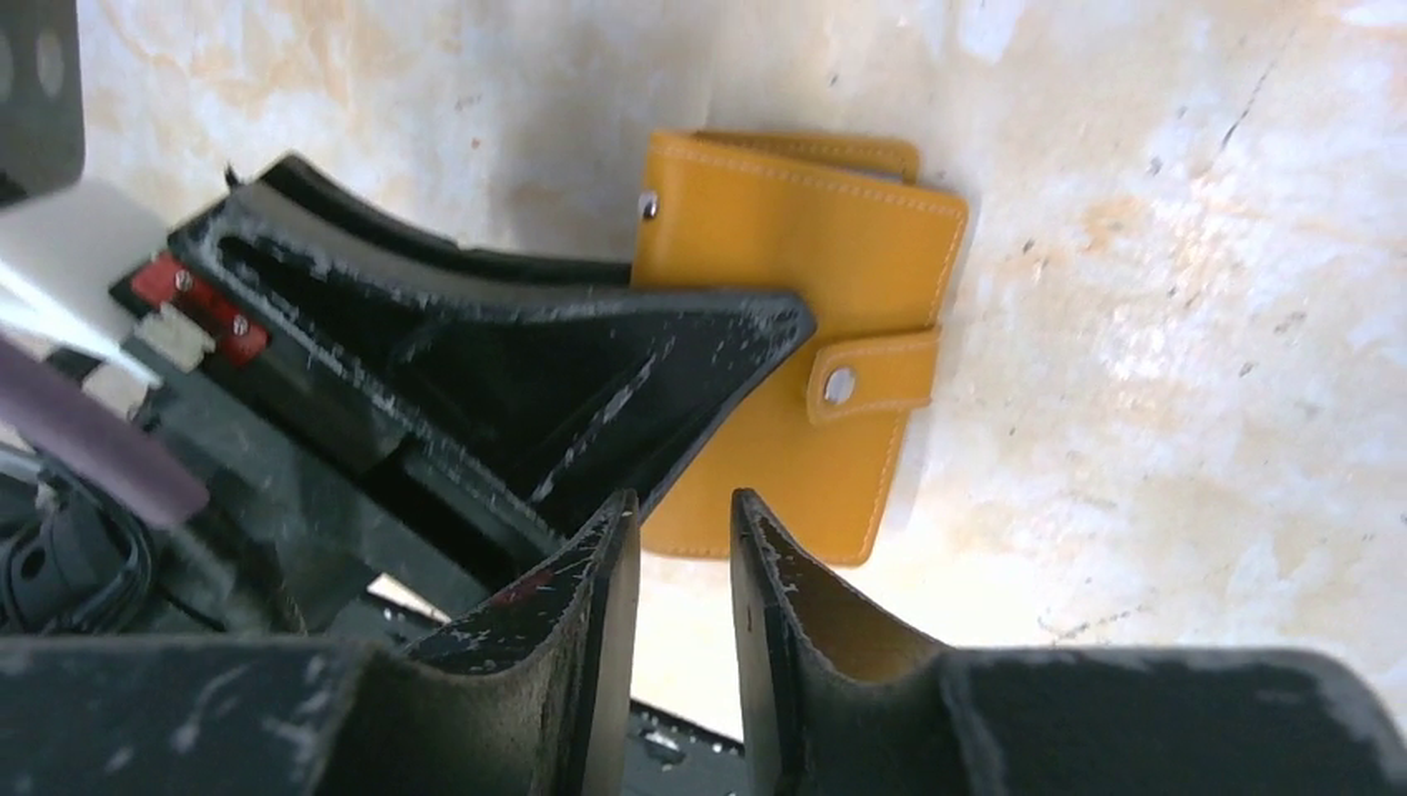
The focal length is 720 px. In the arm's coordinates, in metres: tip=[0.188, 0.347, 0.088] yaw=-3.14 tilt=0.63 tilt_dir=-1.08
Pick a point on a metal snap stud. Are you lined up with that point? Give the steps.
Metal snap stud: at (837, 390)
Spot straight below the gripper: (767, 397)
Error right in the picture ≈ 0.023 m
Error up in the picture ≈ 0.013 m
Picture right, in the arm's axes = (cos(yaw), sin(yaw)) = (cos(-3.14), sin(-3.14)) = (-1.000, -0.002)
Picture up, in the arm's axes = (-sin(yaw), cos(yaw)) = (0.002, -1.000)
Move = error right × picture right + error up × picture up = 0.023 × (-1.000, -0.002) + 0.013 × (0.002, -1.000) = (-0.023, -0.013) m
Target = tip + move = (0.188, 0.347) + (-0.023, -0.013) = (0.165, 0.334) m
Length of the move = √((-0.023)² + (-0.013)²) = 0.026 m
Lined up (within 0.02 m)? 0.026 ≥ 0.02, so no
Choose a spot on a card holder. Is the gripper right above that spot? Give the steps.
Card holder: at (788, 211)
Spot straight below the gripper: (767, 397)
Error right in the picture ≈ 0.010 m
Error up in the picture ≈ 0.056 m
Picture right, in the arm's axes = (cos(yaw), sin(yaw)) = (cos(-3.14), sin(-3.14)) = (-1.000, -0.002)
Picture up, in the arm's axes = (-sin(yaw), cos(yaw)) = (0.002, -1.000)
Move = error right × picture right + error up × picture up = 0.010 × (-1.000, -0.002) + 0.056 × (0.002, -1.000) = (-0.010, -0.056) m
Target = tip + move = (0.188, 0.347) + (-0.010, -0.056) = (0.178, 0.291) m
Length of the move = √((-0.010)² + (-0.056)²) = 0.057 m
Lined up (within 0.02 m)? 0.057 ≥ 0.02, so no
